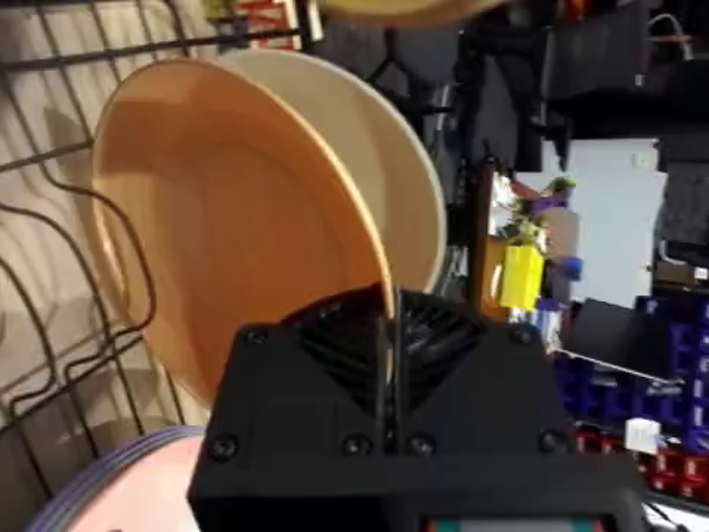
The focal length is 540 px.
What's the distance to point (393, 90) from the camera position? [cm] 243.9 cm
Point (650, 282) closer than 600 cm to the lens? yes
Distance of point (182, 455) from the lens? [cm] 31.1 cm
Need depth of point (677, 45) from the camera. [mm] 3044 mm
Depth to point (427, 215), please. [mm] 279 mm
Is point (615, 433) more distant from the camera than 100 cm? yes
